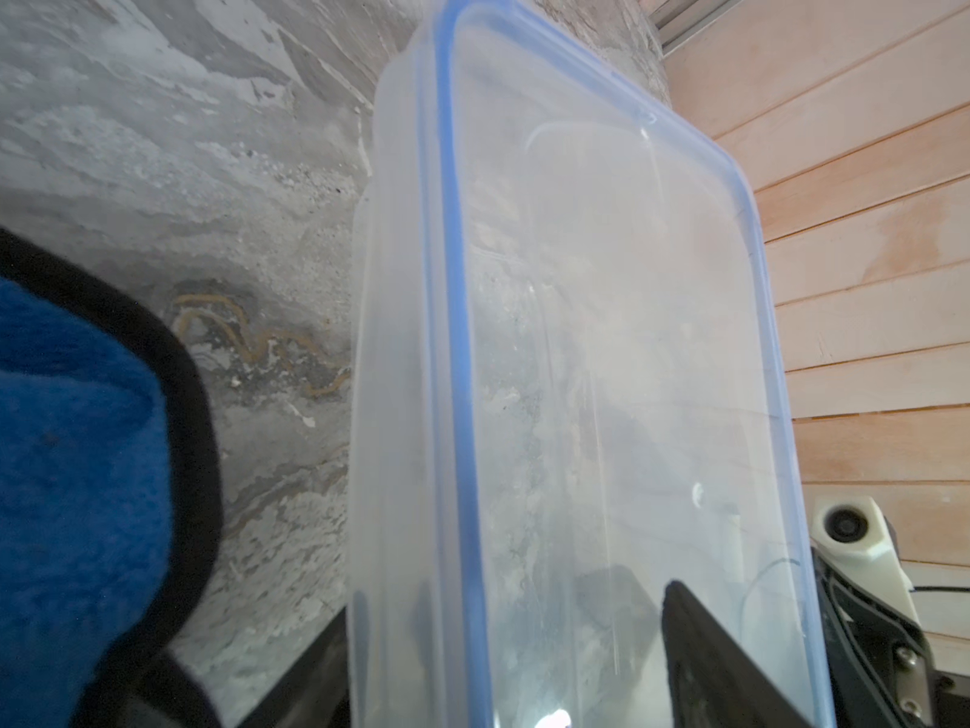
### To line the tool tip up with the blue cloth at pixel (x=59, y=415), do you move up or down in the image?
up

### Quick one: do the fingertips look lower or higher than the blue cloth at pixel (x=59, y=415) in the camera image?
Lower

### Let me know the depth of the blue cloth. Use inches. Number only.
2.8

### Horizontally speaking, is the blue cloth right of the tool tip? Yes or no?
No

